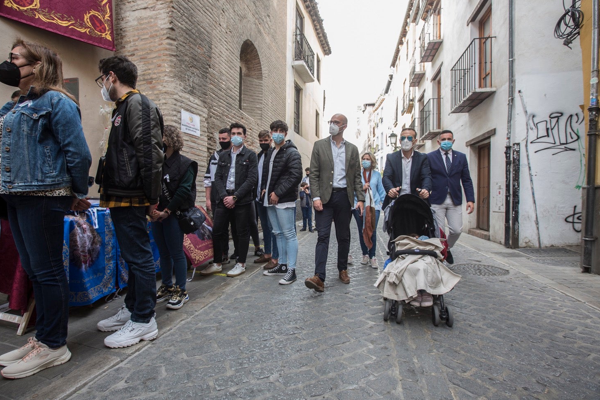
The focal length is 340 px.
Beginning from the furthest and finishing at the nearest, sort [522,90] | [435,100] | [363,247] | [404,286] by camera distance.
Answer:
[435,100]
[522,90]
[363,247]
[404,286]

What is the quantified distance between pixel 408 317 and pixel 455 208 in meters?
2.48

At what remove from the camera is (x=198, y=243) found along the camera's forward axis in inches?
191

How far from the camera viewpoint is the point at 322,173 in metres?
4.30

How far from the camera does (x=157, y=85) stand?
20.1ft

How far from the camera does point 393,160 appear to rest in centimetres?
485

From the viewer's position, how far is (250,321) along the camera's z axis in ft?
10.2

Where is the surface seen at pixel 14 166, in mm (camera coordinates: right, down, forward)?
(-1827, -214, 2138)

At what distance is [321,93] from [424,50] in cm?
822

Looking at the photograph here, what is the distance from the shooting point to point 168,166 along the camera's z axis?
3.54 meters

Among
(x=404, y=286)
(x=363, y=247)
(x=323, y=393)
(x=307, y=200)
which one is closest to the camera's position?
(x=323, y=393)

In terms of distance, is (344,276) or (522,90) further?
(522,90)

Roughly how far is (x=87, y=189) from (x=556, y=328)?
4062 millimetres

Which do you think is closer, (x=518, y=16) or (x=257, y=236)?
(x=257, y=236)

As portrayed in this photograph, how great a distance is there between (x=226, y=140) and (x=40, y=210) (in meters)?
3.52

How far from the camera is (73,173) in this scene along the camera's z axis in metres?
2.27

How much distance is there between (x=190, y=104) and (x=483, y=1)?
8713 millimetres

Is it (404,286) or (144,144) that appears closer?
(144,144)

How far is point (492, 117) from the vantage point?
9.00 m

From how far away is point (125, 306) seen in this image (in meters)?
3.01

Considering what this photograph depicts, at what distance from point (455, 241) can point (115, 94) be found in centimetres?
483

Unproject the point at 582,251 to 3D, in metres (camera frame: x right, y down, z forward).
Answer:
(4.33, 0.79, 5.26)

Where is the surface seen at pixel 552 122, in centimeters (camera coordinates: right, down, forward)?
(551, -169, 752)
